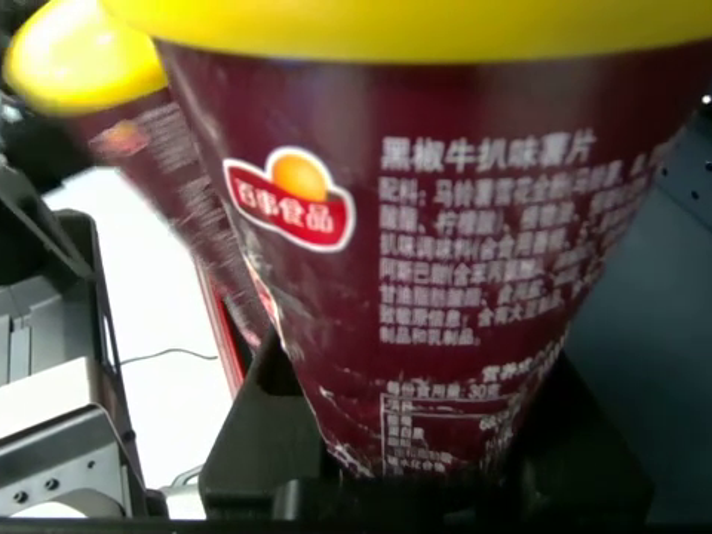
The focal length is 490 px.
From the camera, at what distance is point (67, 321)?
473 millimetres

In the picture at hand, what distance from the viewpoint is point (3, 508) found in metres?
0.398

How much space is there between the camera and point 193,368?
4.180 feet

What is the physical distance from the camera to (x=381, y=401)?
0.065 m

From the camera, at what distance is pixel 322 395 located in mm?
70

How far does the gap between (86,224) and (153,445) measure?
832 millimetres

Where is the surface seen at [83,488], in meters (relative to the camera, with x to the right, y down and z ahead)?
(-0.226, 0.185, 0.404)

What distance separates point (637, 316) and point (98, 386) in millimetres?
424

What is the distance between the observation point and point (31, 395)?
0.428 meters

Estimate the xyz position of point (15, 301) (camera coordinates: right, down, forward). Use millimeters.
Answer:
(-342, 35, 487)

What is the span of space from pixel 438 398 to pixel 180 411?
129.0 cm

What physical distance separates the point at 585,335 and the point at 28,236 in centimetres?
49.7

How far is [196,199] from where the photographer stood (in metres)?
0.167

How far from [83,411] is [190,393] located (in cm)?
86.2

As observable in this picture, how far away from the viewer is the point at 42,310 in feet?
1.582

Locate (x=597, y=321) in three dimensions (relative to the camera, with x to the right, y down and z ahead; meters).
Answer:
(0.133, 0.030, 0.268)

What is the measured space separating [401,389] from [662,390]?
0.239 meters

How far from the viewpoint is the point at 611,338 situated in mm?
261
